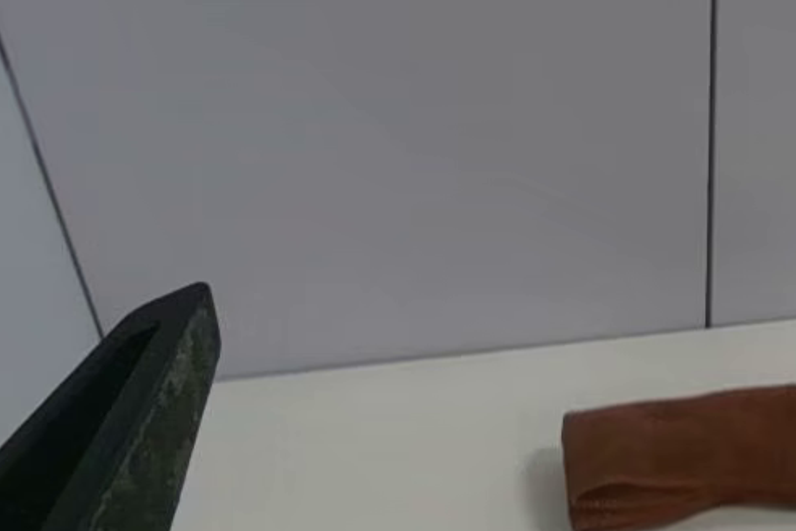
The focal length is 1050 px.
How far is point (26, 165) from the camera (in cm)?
60.3
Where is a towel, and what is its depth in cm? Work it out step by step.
Pixel: (715, 454)
Endpoints: (707, 393), (719, 507)
Span in the image = √((719 - 707)² + (507 - 393)²) = 115 px
Physical span ≈ 6.0 cm
Distance = focal length × physical span / span in the image = 1050 × 6.0 / 115 = 54.8 cm
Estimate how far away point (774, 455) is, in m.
0.532
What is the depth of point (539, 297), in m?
0.696
